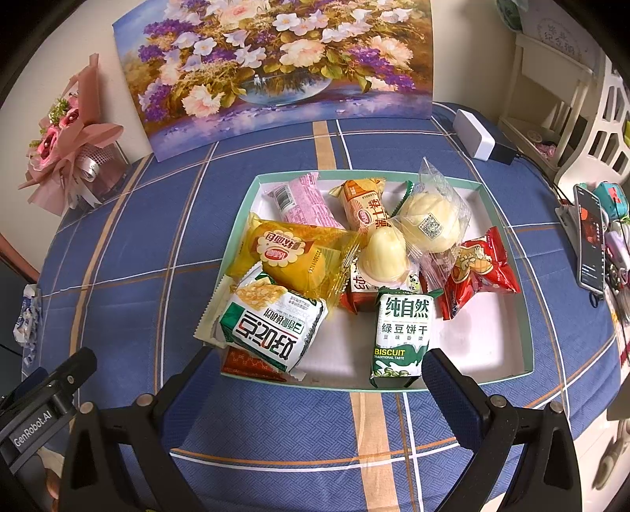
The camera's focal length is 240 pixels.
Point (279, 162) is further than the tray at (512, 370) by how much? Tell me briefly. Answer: Roughly 0.165 m farther from the camera.
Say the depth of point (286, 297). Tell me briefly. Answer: Maybe 0.164 m.
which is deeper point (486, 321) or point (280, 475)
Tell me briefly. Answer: point (486, 321)
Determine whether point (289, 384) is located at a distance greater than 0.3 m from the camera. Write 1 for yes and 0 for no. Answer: 0
